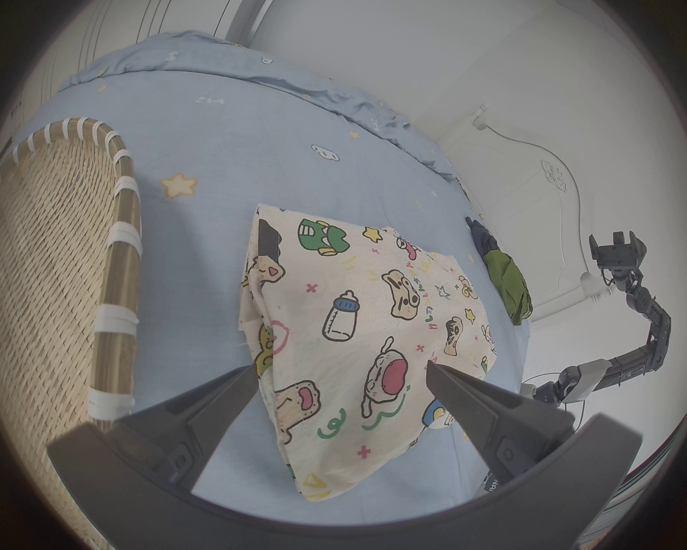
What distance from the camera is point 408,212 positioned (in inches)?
13.55

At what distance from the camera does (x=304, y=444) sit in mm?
86

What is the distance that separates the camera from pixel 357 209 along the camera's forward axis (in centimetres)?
25.0

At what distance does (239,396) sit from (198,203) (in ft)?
0.505

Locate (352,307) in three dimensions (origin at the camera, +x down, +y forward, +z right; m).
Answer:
(0.024, 0.135, 0.007)

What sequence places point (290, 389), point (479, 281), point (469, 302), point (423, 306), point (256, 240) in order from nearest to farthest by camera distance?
point (290, 389), point (256, 240), point (423, 306), point (469, 302), point (479, 281)

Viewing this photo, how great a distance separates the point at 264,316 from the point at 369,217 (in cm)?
20.1

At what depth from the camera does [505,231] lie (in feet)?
2.915

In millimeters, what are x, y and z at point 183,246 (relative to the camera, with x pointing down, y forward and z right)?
(-22, 112, -120)

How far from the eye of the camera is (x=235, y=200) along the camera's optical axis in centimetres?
15.3

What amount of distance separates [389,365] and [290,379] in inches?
2.91

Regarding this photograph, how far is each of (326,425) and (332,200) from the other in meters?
0.231

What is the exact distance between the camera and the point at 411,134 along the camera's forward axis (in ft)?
2.069

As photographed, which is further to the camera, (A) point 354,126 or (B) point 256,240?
(A) point 354,126

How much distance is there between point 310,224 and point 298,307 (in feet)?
0.266

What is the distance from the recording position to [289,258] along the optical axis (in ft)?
0.452

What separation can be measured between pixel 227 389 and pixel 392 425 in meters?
0.104

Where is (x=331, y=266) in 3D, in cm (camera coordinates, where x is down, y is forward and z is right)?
(-0.7, 14.7, -0.9)

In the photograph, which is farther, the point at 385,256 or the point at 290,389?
the point at 385,256

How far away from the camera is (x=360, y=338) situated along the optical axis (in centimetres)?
13.0

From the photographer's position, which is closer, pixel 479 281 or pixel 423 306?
pixel 423 306

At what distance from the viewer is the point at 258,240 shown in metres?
0.130

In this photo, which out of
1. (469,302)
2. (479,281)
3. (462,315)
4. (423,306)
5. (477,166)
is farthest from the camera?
(477,166)
